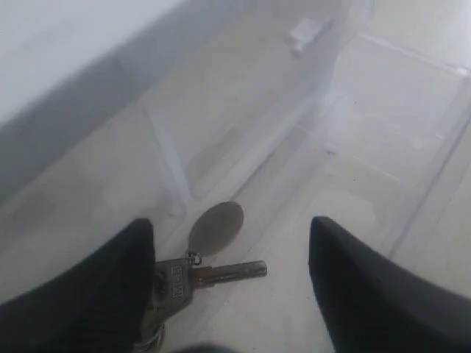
**Tell me the actual length of the dull round disc seen at x=218, y=227.
(a) 80mm
(b) 56mm**
(b) 56mm

